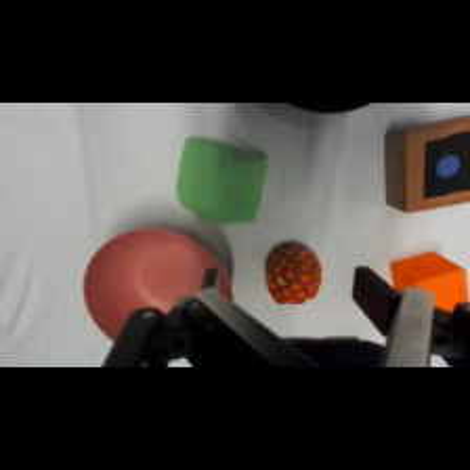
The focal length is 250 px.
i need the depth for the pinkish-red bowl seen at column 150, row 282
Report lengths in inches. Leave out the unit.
14

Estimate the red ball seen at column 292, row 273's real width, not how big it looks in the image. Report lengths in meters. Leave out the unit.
0.06

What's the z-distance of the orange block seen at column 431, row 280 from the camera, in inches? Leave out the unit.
12

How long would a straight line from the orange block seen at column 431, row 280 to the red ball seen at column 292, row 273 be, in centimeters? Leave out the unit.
16

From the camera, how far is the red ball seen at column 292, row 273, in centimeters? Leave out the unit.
30

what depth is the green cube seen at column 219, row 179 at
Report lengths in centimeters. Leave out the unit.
27

